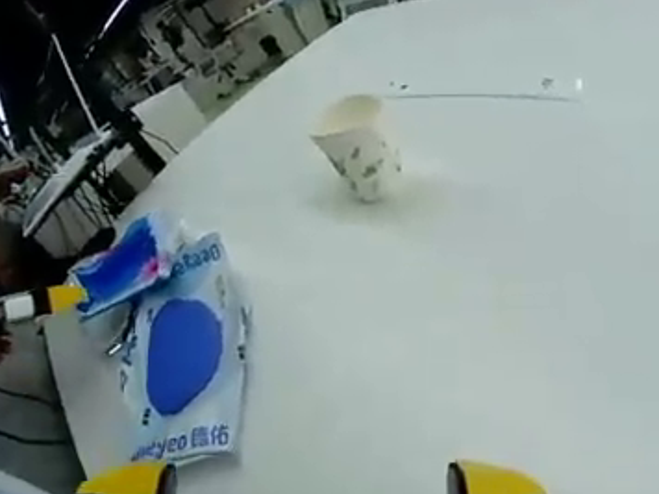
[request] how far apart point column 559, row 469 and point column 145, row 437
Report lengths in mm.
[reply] About 282 mm
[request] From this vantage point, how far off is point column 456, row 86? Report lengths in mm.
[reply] About 446 mm
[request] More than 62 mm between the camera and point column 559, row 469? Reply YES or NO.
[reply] YES
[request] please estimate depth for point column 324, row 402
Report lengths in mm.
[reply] About 232 mm
